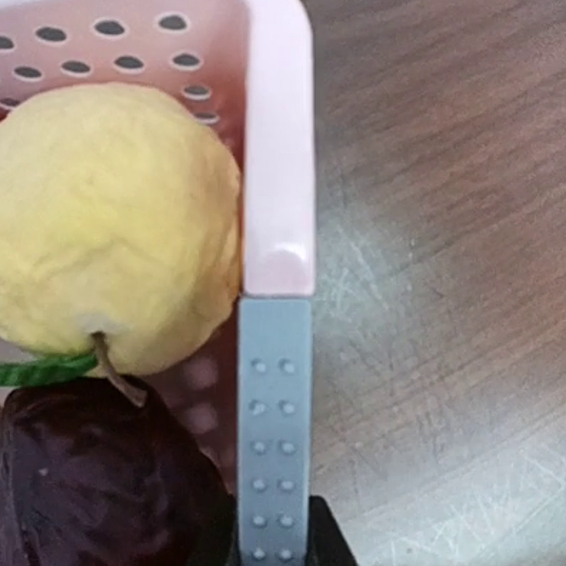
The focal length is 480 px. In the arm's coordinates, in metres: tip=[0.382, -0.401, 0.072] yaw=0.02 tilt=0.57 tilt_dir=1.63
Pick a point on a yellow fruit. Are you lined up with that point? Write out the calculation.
Yellow fruit: at (100, 246)
Where the gripper would land: (272, 516)
Error right in the picture ≈ -0.032 m
Error up in the picture ≈ 0.055 m
Picture right, in the arm's axes = (cos(yaw), sin(yaw)) = (cos(0.02), sin(0.02)) = (1.000, 0.020)
Picture up, in the arm's axes = (-sin(yaw), cos(yaw)) = (-0.020, 1.000)
Move = error right × picture right + error up × picture up = -0.032 × (1.000, 0.020) + 0.055 × (-0.020, 1.000) = (-0.033, 0.054) m
Goal = tip + move = (0.382, -0.401) + (-0.033, 0.054) = (0.349, -0.347) m
Distance to move = √((-0.033)² + 0.054²) = 0.063 m
Lined up (within 0.02 m)? 0.063 ≥ 0.02, so no
